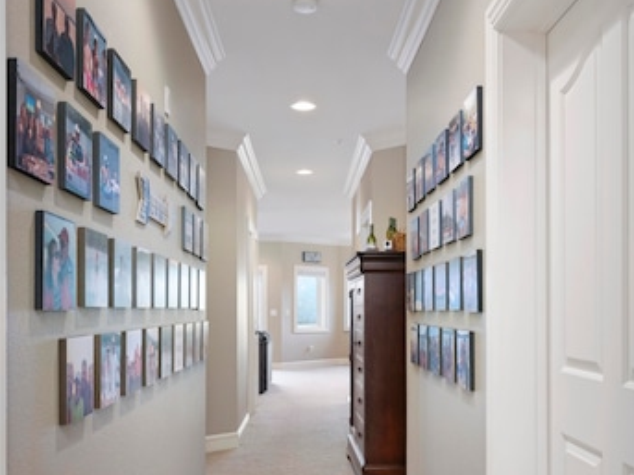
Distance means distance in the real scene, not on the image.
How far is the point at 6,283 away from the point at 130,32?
1.23m

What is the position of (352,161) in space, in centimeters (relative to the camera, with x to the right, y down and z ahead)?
(36, -78, 647)

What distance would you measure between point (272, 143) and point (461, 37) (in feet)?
11.5

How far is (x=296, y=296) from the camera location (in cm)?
1269

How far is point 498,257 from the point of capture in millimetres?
1846

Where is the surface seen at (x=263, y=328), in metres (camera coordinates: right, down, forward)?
(-1.04, 1.77, 11.56)

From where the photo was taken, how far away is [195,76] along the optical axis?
10.8ft

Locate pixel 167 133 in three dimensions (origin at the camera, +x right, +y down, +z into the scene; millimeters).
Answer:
(-608, -413, 2485)

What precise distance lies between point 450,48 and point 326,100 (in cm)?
207

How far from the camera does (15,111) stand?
1142 millimetres

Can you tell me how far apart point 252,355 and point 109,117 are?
534 cm

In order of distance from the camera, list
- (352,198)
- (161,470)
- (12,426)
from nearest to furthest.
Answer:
(12,426)
(161,470)
(352,198)

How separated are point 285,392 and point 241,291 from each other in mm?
3521

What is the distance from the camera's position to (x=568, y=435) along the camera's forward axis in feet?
5.32

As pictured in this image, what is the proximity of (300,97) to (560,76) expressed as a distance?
288 centimetres

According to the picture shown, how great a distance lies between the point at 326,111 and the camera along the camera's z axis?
485 centimetres

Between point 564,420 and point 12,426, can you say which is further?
point 564,420

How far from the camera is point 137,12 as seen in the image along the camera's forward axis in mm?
2149

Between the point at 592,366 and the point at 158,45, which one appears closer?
the point at 592,366

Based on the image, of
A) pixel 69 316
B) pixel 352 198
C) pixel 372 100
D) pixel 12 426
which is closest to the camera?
pixel 12 426

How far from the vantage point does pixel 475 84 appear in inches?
85.3

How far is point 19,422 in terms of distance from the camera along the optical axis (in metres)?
1.14

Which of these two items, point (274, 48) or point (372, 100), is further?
point (372, 100)
